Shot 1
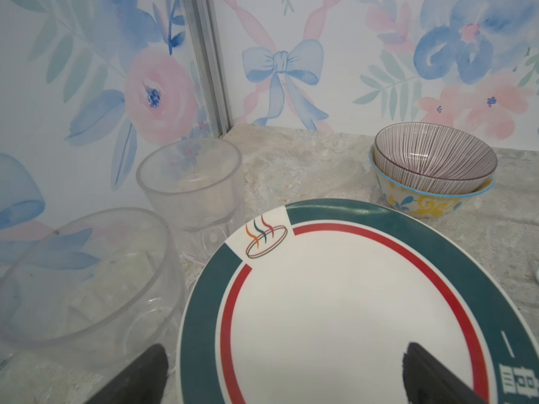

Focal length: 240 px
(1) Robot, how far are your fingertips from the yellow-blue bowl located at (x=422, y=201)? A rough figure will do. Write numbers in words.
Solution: twenty centimetres
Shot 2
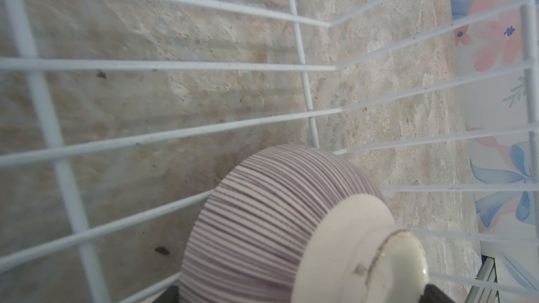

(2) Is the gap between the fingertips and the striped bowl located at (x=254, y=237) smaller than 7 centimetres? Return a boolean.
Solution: true
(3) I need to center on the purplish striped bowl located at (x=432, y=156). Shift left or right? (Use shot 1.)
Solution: right
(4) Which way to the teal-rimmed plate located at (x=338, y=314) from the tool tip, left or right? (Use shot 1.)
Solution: right
